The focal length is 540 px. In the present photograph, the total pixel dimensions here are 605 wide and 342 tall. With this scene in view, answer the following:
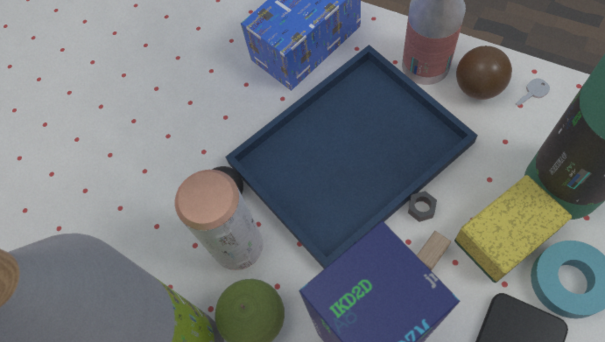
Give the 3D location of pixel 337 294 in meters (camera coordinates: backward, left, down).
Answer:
(-0.327, -0.022, 0.076)

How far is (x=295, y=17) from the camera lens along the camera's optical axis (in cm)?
58.3

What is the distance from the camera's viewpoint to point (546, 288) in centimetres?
48.7

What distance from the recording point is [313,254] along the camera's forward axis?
1.712 ft

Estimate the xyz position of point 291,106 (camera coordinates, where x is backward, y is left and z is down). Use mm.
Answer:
(-596, 12, -72)

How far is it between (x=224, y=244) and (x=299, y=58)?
23.8cm

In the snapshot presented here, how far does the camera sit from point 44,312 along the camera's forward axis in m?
0.256

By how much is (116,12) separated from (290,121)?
290mm

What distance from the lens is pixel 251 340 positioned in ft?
1.522

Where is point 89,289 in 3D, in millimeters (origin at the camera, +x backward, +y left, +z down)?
(-277, 111, 62)

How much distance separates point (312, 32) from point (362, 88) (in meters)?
0.088

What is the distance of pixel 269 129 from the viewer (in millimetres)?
586

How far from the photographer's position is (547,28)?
5.616ft

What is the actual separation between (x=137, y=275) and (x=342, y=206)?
0.907 ft

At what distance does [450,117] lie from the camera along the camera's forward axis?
22.52 inches

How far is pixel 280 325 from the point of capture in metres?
0.479

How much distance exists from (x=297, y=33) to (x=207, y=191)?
22.8 cm

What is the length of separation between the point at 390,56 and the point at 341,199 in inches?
7.53
